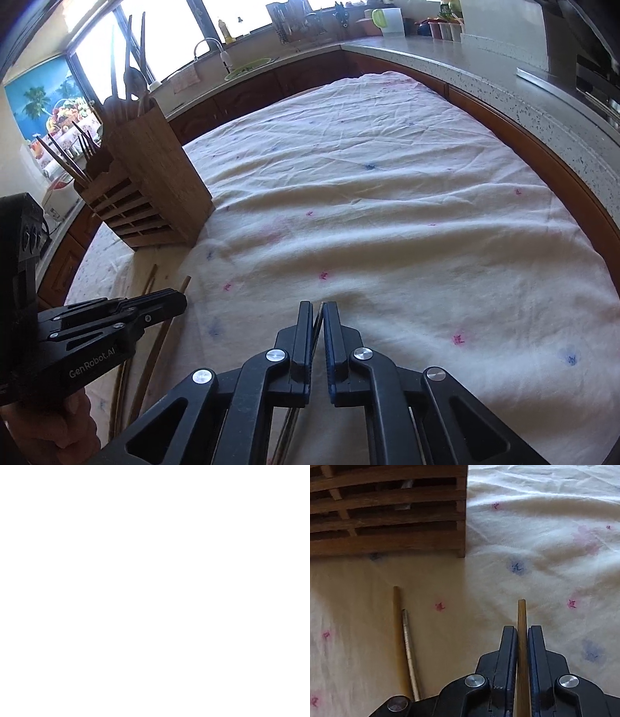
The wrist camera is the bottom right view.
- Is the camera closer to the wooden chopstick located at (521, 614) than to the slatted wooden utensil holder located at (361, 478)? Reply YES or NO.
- NO
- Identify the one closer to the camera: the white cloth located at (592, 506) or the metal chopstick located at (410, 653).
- the metal chopstick
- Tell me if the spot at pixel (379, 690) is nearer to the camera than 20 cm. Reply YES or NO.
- YES
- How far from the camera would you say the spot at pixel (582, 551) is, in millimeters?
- approx. 173 mm
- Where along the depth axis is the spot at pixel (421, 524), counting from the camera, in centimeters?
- approx. 14.9 cm
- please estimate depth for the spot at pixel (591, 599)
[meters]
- approx. 0.155 m
